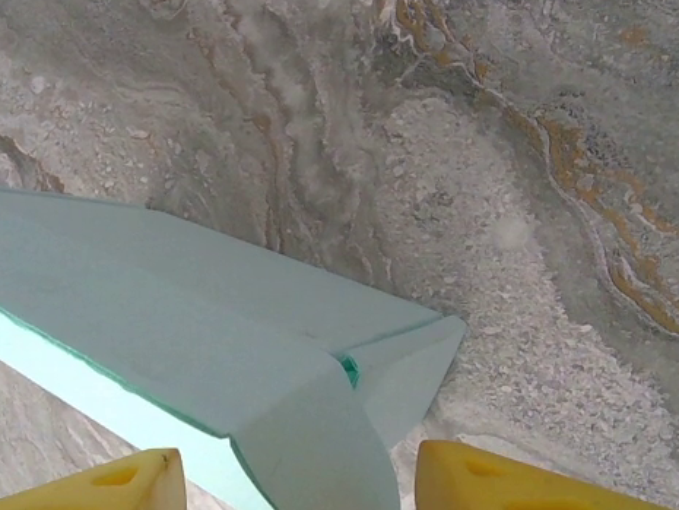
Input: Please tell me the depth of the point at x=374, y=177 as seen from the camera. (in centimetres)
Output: I'd say 22.5cm.
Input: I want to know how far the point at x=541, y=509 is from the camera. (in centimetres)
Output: Roughly 7.3cm from the viewpoint.
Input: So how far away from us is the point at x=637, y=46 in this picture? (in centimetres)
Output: 19.3cm, roughly.
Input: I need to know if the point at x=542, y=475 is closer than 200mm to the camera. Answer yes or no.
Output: yes
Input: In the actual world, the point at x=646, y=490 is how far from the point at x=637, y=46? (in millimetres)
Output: Straight line: 142mm.
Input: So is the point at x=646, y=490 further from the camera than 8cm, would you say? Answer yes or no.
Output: yes
